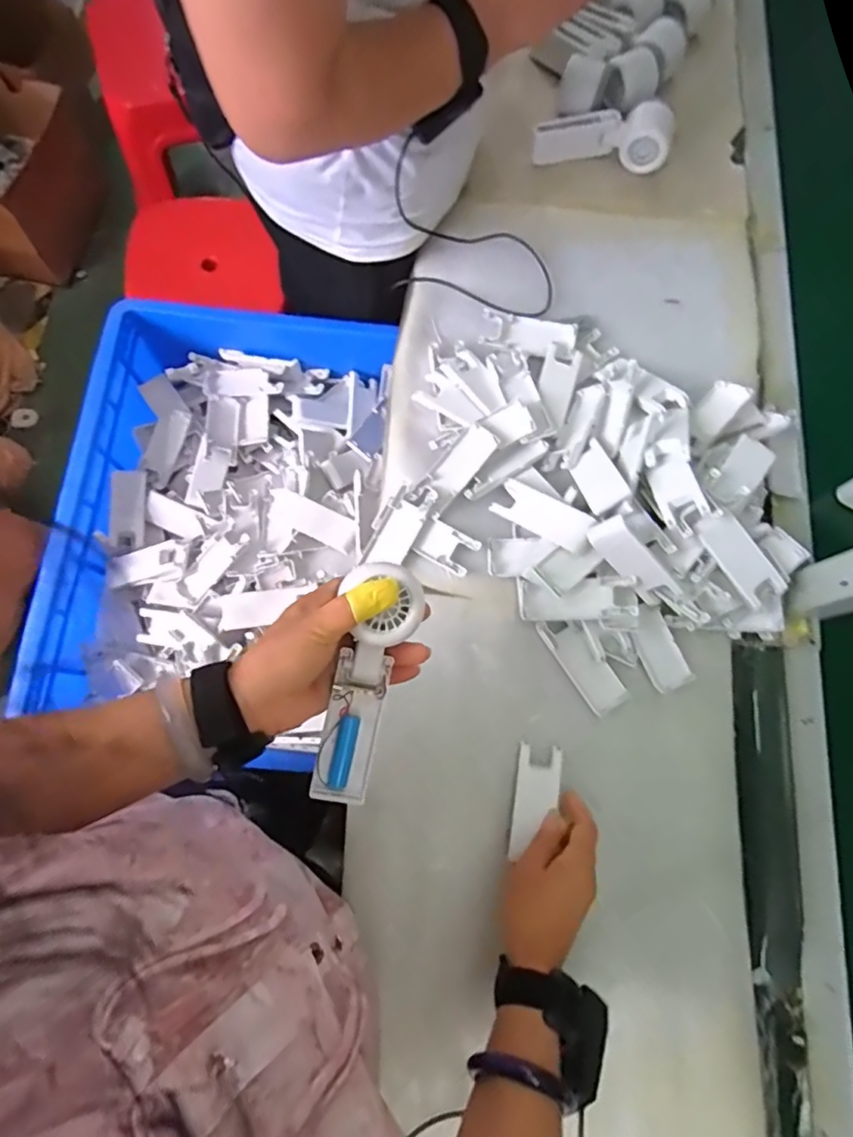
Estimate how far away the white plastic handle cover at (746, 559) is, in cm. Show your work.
Edge pixels: (715, 511), (781, 595)
True size ≈ 10.0 cm
Size in pixels = sqrt((781 - 715)^2 + (595 - 511)^2) = 107 px
Focal length ≈ 580 px
Distance from the camera = focal length * true size / size in pixels = 580 * 10.0 / 107 = 54.2 cm
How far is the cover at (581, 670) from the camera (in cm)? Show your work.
Edge pixels: (545, 623), (608, 714)
True size ≈ 10.6 cm
Size in pixels = sqrt((608 - 545)^2 + (714 - 623)^2) = 111 px
Distance from the camera = focal length * true size / size in pixels = 580 * 10.6 / 111 = 55.4 cm
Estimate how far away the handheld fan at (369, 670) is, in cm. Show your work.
Edge pixels: (389, 562), (353, 805)
True size ≈ 17.2 cm
Size in pixels = sqrt((389 - 353)^2 + (805 - 562)^2) = 246 px
Distance from the camera = focal length * true size / size in pixels = 580 * 17.2 / 246 = 40.6 cm
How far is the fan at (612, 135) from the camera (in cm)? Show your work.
Edge pixels: (533, 137), (673, 137)
True size ≈ 17.3 cm
Size in pixels = 673 - 533 = 140 px
Distance from the camera = focal length * true size / size in pixels = 580 * 17.3 / 140 = 71.7 cm
